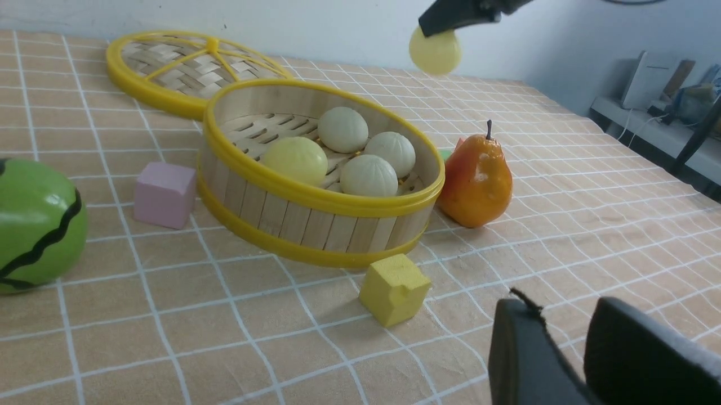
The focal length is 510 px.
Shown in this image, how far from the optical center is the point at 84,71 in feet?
1.80

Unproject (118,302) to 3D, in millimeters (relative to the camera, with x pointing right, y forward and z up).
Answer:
(-150, 314, -58)

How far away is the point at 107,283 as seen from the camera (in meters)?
0.32

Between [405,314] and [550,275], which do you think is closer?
[405,314]

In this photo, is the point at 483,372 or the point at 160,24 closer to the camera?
the point at 483,372

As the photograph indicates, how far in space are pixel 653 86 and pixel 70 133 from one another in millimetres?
1396

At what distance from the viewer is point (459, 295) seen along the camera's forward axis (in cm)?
42.3

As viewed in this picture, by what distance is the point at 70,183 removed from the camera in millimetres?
296

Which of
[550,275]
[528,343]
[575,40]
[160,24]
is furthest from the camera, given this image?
[575,40]

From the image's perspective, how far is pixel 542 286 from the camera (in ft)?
1.55

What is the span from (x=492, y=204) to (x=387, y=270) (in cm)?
17.8

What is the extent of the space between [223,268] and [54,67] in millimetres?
342

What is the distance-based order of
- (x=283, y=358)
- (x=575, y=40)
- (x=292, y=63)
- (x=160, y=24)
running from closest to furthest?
(x=283, y=358) < (x=160, y=24) < (x=292, y=63) < (x=575, y=40)

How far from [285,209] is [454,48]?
10.54 inches

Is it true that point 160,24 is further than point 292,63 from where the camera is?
No

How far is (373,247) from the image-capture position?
41.1 cm

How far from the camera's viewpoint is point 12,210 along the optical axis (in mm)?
260

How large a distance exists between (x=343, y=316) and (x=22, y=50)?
46.5 cm

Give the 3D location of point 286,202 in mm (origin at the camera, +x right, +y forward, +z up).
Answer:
(-56, 374, 5)

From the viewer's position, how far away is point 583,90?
1.30 m

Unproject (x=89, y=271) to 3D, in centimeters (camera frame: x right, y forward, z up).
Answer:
(-17.5, 32.7, -4.0)

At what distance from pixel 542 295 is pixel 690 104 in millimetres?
1149

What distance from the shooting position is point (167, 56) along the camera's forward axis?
0.58 metres
